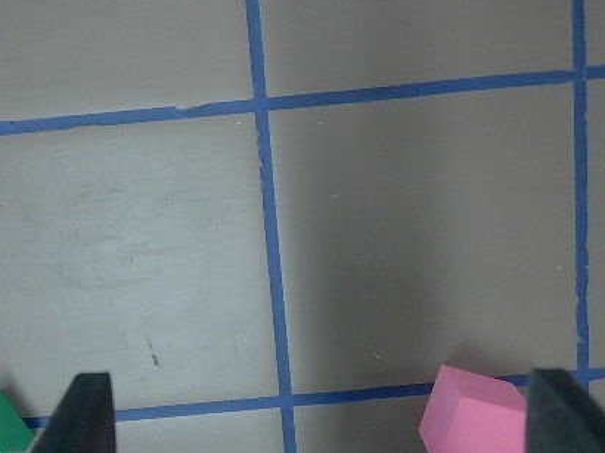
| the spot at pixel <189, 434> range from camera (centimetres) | 56.2 |
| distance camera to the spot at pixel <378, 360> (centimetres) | 55.7 |
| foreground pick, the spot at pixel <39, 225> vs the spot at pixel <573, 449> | spot at pixel <573, 449> |
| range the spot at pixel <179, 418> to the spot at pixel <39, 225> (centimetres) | 19.1 |
